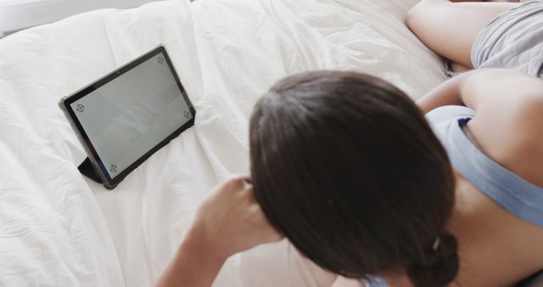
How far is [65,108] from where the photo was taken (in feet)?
2.43

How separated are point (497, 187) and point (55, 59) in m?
0.95

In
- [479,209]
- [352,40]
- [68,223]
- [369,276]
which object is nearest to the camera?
[369,276]

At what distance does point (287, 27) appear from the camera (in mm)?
1129

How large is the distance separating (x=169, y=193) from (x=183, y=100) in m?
0.24

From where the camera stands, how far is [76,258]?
66cm

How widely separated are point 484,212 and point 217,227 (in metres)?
0.37

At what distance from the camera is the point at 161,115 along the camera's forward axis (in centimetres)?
91

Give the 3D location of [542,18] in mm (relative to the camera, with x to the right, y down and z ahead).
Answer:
(600, -277, 907)

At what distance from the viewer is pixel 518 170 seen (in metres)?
0.56

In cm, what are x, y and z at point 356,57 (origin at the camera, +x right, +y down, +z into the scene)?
(22, -22, 105)

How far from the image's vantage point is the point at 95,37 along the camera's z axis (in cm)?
104

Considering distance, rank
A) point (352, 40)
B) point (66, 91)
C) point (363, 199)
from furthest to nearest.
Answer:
point (352, 40) → point (66, 91) → point (363, 199)

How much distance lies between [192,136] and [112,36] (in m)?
0.37

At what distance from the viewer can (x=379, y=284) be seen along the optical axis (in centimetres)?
61

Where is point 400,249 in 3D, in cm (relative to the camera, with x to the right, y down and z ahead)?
(13, 11, 42)

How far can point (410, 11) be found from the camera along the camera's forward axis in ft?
4.09

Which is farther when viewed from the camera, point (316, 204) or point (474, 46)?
point (474, 46)

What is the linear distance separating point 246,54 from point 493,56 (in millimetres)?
583

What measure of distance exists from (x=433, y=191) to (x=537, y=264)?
13.1 inches

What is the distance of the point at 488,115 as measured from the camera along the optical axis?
0.62m

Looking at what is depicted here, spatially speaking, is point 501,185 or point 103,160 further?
point 103,160

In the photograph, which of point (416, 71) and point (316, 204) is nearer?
point (316, 204)
